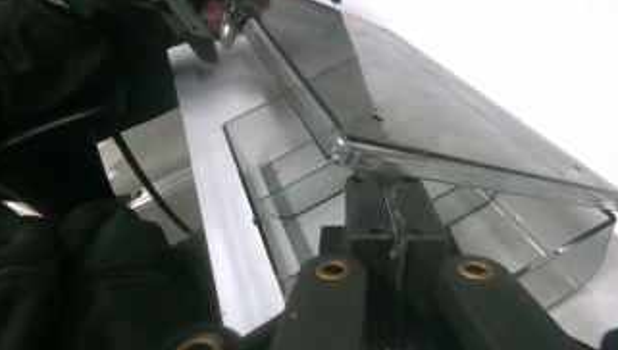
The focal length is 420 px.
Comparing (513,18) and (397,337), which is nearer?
(397,337)

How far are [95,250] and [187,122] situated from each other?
0.148 meters

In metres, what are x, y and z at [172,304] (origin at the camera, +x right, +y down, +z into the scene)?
(-0.076, 0.073, 0.239)

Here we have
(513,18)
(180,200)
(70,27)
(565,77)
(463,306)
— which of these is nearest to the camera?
(463,306)

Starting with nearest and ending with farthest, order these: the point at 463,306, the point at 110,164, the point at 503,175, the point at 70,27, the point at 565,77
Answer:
the point at 463,306
the point at 503,175
the point at 565,77
the point at 70,27
the point at 110,164

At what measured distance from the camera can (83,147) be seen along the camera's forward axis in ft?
1.480

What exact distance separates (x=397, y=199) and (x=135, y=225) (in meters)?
0.269

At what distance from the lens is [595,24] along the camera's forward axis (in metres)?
0.287

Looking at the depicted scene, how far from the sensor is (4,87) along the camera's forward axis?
1.208ft

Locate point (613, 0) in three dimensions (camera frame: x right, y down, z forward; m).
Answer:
(0.228, -0.131, 0.298)

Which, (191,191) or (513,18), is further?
(191,191)

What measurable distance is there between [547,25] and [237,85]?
0.869 ft

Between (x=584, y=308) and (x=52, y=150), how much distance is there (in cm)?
45.3

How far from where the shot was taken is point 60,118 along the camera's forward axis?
39.5 cm

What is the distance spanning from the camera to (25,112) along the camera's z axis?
0.385 meters

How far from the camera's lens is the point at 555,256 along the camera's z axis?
0.461 ft

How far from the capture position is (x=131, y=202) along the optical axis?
1.398m

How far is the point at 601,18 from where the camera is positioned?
28.9cm

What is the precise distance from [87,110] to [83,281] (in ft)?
0.710

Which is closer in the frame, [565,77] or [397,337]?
[397,337]

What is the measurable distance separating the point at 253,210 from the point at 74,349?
10.5 centimetres

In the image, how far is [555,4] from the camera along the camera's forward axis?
31.9 centimetres

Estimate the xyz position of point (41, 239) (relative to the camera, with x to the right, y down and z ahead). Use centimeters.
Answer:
(-15.6, 3.8, 25.5)
